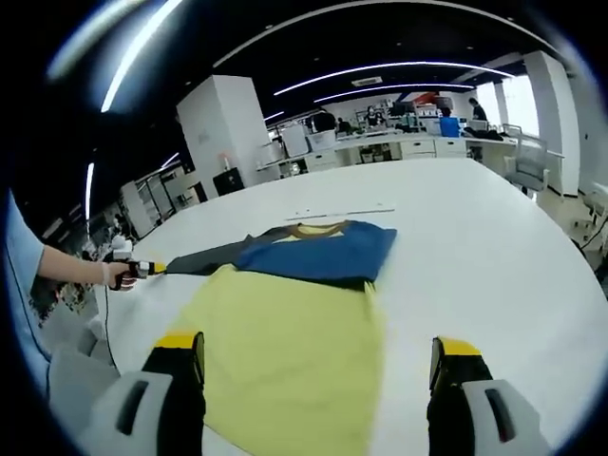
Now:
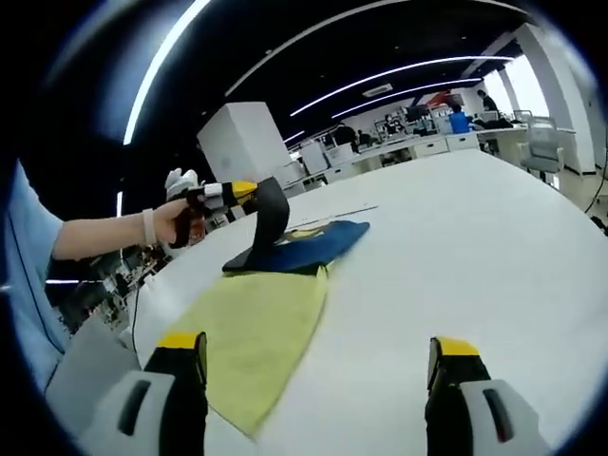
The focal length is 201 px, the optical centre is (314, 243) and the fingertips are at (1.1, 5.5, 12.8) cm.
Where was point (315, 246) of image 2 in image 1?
[336, 248]
